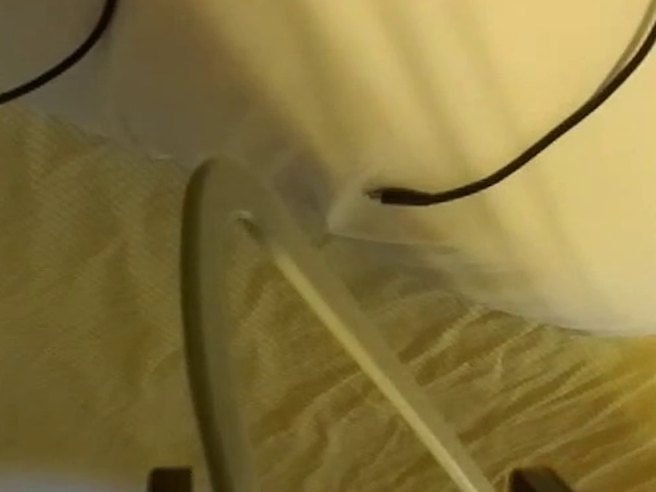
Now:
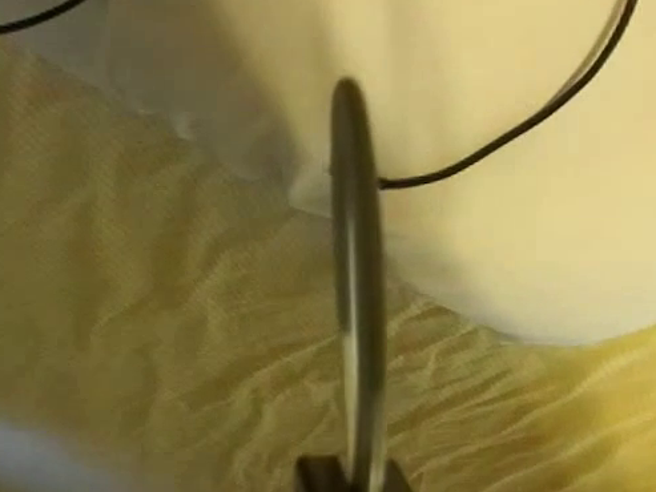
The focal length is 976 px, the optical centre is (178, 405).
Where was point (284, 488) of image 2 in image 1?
out of view
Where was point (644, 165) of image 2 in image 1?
out of view
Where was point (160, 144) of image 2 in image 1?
[186, 182]
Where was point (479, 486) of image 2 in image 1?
[566, 483]
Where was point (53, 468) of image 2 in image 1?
out of view
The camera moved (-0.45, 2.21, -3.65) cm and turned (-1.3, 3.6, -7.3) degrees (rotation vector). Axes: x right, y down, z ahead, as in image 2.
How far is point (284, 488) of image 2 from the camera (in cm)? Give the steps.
Same point in image 1: out of view, so can't triangulate
Depth by eye ≈ 148.1 cm
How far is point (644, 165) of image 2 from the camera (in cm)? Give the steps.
Same point in image 1: out of view, so can't triangulate
Depth by eye ≈ 56.2 cm
